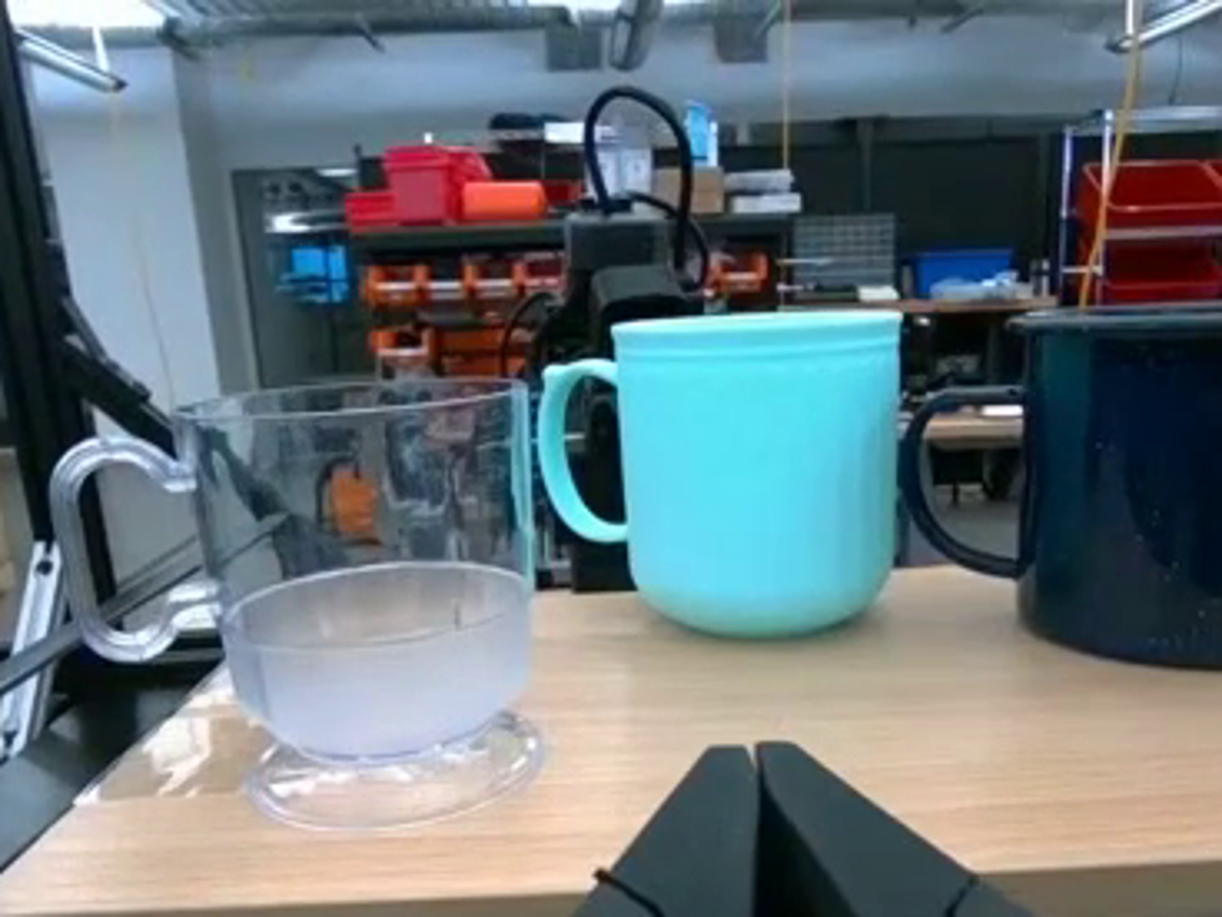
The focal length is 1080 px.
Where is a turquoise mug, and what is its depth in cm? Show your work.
Pixel: (762, 463)
Opposite edges: (718, 313), (718, 636)
Span in pixels = 636 - 313 = 323 px
Actual span ≈ 9.6 cm
Distance = focal length * actual span / span in pixels = 1080 * 9.6 / 323 = 32.1 cm
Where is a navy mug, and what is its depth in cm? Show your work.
Pixel: (1203, 486)
Opposite edges: (1163, 307), (1163, 666)
Span in pixels = 666 - 307 = 359 px
Actual span ≈ 9.7 cm
Distance = focal length * actual span / span in pixels = 1080 * 9.7 / 359 = 29.2 cm
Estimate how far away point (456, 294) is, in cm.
220.5
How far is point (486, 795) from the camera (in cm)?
23.5
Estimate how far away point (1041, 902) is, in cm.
20.0
